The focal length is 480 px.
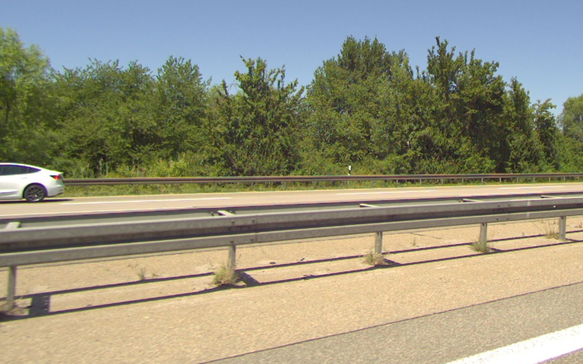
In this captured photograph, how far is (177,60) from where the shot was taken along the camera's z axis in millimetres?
53900

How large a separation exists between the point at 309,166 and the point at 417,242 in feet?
77.5

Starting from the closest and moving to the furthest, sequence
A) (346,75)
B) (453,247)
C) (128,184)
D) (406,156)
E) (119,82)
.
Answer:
(453,247) < (128,184) < (406,156) < (119,82) < (346,75)

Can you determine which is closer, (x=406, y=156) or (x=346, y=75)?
(x=406, y=156)

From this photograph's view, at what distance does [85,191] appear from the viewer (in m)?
19.1

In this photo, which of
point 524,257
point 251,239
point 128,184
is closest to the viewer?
point 251,239

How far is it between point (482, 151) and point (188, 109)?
32.5m

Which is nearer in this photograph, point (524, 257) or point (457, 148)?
point (524, 257)

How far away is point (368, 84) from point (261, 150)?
32330 mm

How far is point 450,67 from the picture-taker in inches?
1372

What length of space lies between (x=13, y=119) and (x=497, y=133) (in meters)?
34.0

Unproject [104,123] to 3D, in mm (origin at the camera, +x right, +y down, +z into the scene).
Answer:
(-19397, -5964, 51718)

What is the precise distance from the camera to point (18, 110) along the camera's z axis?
2605 cm

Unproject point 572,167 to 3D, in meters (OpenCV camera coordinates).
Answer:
(26.58, -1.29, 42.83)

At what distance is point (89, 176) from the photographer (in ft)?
63.1

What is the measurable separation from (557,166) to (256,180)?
29.7 m

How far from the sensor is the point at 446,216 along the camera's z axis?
636 centimetres

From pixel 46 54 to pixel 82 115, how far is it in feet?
86.8

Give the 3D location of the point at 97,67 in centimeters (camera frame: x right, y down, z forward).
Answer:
(-2166, -1250, 5526)

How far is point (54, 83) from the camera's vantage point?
90.1 ft

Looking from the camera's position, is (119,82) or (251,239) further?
(119,82)

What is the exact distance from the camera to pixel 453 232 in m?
8.48

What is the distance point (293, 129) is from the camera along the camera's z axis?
1183 inches
